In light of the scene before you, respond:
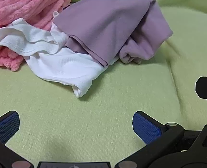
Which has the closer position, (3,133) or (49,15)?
(3,133)

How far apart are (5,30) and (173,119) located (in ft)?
0.958

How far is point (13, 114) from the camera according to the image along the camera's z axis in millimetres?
117

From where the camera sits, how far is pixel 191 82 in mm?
297

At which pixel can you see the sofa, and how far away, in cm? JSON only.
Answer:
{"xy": [125, 113], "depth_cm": 23.7}

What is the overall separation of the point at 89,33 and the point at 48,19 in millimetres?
183

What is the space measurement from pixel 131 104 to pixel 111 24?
0.132 meters

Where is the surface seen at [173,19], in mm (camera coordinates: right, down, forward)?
(212, -182, 481)

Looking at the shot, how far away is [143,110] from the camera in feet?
0.801

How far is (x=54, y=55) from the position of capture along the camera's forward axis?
0.928 feet

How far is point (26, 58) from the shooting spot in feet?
0.944

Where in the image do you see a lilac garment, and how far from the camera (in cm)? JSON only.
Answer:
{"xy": [108, 29], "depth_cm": 28.3}

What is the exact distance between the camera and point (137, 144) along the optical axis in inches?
8.00

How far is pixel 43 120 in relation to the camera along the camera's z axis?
0.220 m

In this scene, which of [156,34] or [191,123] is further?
[156,34]

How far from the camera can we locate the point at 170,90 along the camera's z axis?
0.278 meters

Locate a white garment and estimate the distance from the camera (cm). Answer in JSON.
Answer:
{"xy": [67, 65], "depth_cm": 26.4}

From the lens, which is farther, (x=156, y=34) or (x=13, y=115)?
(x=156, y=34)

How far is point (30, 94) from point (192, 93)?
25.9 cm

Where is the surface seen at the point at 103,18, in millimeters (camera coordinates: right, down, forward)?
(2, -105, 279)
